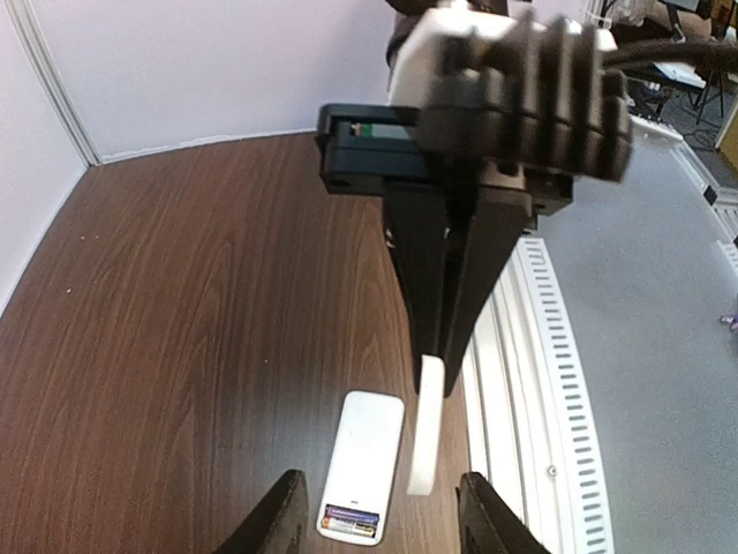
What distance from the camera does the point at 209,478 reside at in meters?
0.311

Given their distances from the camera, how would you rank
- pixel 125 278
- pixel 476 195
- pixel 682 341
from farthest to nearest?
pixel 125 278
pixel 682 341
pixel 476 195

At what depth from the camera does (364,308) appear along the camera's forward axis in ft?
1.362

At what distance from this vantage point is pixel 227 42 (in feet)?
1.722

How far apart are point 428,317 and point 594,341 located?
0.328 meters

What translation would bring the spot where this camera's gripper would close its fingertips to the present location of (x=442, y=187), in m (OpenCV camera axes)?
(0.019, -0.086, 0.029)

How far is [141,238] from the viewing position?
501mm

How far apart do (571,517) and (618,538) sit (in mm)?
56

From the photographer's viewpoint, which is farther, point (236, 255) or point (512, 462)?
point (236, 255)

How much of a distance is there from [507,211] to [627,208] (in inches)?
19.95

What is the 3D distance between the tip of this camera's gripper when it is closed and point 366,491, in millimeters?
236

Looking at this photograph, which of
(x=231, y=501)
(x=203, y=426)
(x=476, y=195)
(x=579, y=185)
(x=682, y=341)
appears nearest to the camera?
(x=476, y=195)

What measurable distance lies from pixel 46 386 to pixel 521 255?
2.056ft

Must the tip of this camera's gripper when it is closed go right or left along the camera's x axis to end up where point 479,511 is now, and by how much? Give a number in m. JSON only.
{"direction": "right", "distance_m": 0.020}

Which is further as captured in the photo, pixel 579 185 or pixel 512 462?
pixel 579 185

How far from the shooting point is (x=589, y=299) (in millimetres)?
406

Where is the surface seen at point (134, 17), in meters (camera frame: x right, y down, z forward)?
(-0.419, -0.463, 0.462)

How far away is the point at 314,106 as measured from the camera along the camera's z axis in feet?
2.072

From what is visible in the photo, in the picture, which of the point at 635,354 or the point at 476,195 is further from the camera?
the point at 635,354

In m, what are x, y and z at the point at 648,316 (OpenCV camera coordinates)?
(0.322, 0.034, 0.387)

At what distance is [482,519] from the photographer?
68mm

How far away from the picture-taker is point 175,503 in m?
0.294

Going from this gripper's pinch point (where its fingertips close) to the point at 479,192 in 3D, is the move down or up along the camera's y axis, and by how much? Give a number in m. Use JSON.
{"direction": "up", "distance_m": 0.084}

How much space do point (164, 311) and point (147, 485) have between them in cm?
20.8

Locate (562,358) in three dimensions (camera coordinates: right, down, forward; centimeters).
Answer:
(18.9, 7.2, 36.6)

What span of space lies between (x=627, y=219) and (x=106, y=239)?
2.598ft

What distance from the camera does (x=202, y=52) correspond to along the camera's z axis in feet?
1.753
